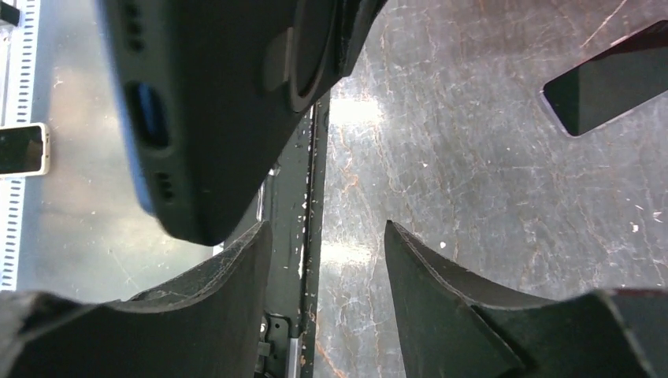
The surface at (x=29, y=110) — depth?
Roughly 53.9 cm.

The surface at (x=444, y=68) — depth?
Roughly 41.5 cm.

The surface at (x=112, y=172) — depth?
Roughly 50.3 cm.

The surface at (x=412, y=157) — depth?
Roughly 41.9 cm.

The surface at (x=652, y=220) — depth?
Roughly 36.5 cm.

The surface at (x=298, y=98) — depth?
Roughly 10.8 cm.

